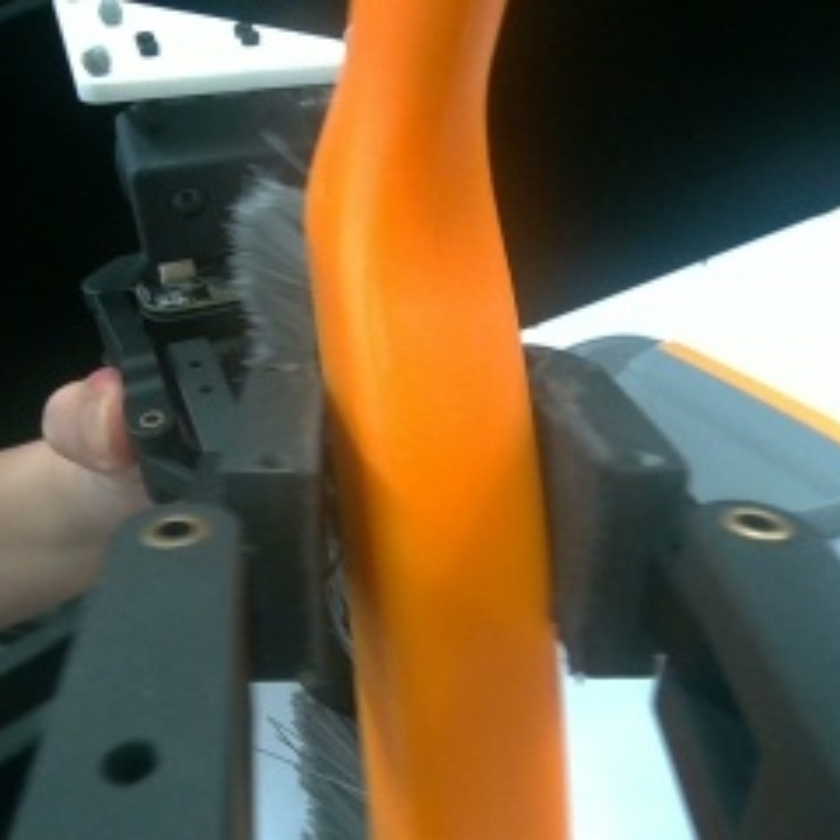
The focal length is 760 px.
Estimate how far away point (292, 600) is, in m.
0.077
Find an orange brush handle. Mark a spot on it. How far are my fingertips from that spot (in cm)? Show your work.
Where the fingertips would meet: pixel (426, 463), depth ≈ 11.2 cm
Orange brush handle: pixel (414, 306), depth ≈ 8.3 cm
Ahead = object depth − fingertip depth = 8.3 − 11.2 = -2.9 cm
Right of the fingertips ≈ -0.4 cm
Down from the fingertips ≈ -1.9 cm
Straight-line distance = √(ahead² + right² + down²) = √((-2.9)² + (-0.4)² + (-1.9)²) = 3.5 cm
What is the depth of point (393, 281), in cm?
8.3
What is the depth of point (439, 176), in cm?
8.3
